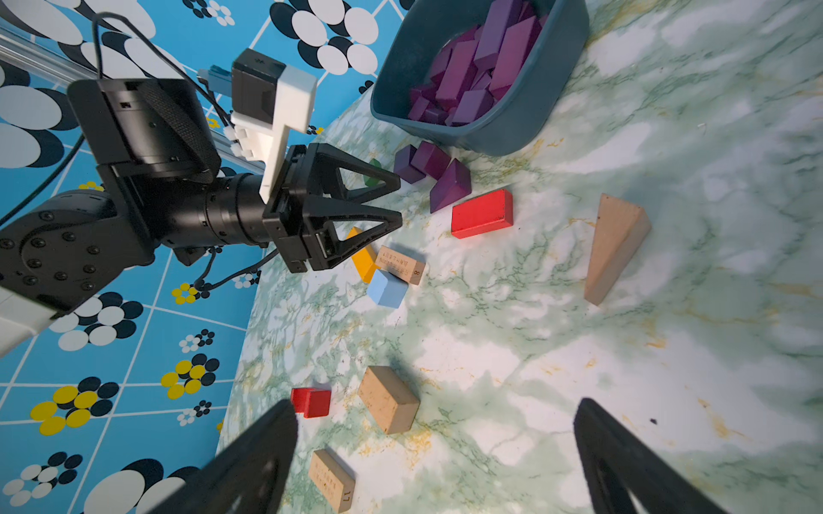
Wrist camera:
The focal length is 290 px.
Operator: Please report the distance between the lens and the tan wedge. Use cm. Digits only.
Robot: 17
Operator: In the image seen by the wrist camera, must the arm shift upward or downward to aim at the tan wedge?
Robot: up
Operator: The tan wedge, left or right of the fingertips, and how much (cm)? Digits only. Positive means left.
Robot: -11
